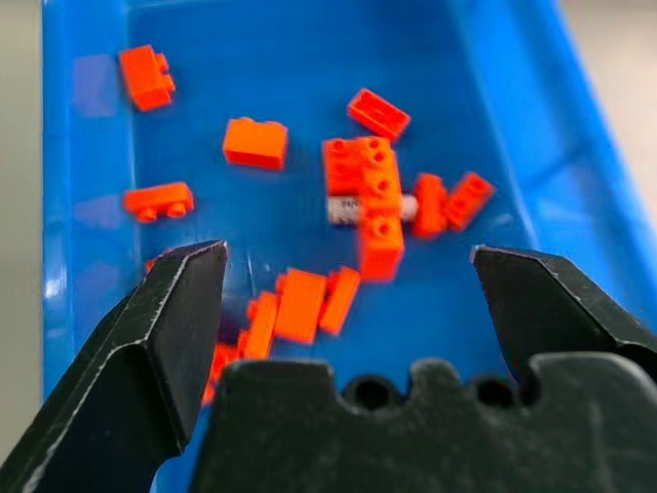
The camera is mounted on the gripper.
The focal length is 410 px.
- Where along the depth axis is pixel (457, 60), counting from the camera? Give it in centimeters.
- About 24.7 cm from the camera.
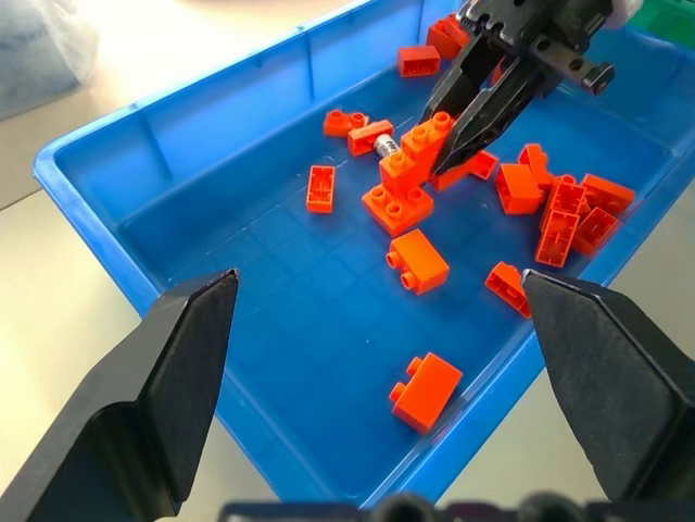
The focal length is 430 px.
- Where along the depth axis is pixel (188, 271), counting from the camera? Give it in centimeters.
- About 23.5 cm from the camera.
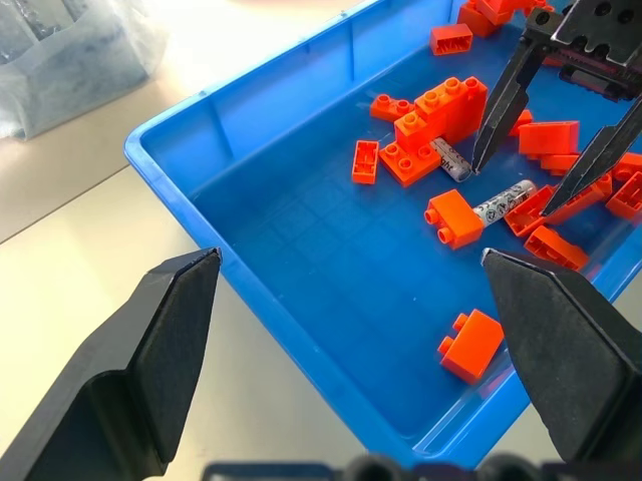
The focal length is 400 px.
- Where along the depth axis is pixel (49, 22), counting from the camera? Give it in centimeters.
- About 26.6 cm from the camera.
